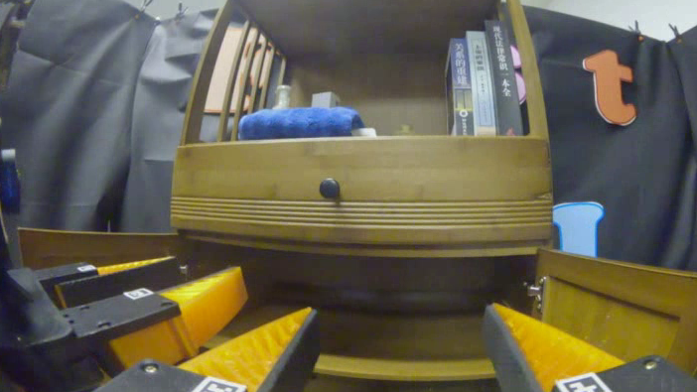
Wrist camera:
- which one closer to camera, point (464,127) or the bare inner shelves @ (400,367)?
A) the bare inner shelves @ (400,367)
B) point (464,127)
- A) the bare inner shelves @ (400,367)
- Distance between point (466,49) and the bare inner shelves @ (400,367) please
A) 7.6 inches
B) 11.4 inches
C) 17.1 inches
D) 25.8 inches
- D) 25.8 inches
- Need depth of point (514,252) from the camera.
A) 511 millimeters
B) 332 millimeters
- B) 332 millimeters
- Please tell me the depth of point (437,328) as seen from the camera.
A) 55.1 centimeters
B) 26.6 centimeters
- A) 55.1 centimeters
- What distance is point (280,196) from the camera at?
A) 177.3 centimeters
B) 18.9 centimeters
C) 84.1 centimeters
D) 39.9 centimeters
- D) 39.9 centimeters
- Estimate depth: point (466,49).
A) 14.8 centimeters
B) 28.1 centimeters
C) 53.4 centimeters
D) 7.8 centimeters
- C) 53.4 centimeters
